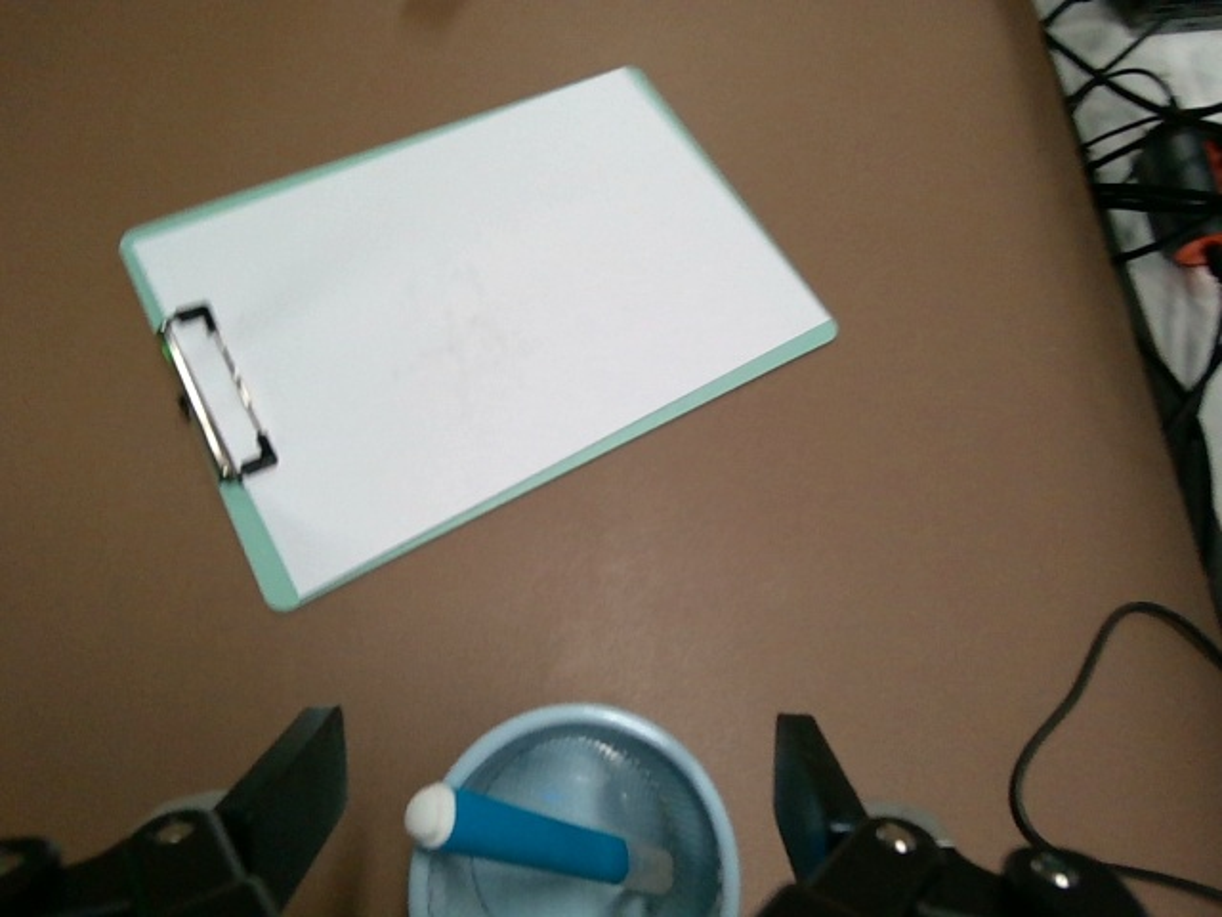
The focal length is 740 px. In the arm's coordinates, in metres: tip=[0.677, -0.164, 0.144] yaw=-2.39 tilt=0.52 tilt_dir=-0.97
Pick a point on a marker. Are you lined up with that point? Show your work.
Marker: at (539, 835)
Spot straight below the gripper: (561, 742)
Gap right in the picture ~ -0.006 m
Gap up in the picture ~ -0.026 m
Picture right, in the arm's axes = (cos(yaw), sin(yaw)) = (cos(-2.39), sin(-2.39)) = (-0.731, -0.683)
Picture up, in the arm's axes = (-sin(yaw), cos(yaw)) = (0.683, -0.731)
Move = gap right * picture right + gap up * picture up = -0.006 * (-0.731, -0.683) + (-0.026) * (0.683, -0.731) = (-0.013, 0.023) m
Goal = tip + move = (0.677, -0.164) + (-0.013, 0.023) = (0.664, -0.141) m
Distance to move = sqrt((-0.013)**2 + 0.023**2) = 0.026 m
Lined up (within 0.02 m)? 0.026 >= 0.02, so no
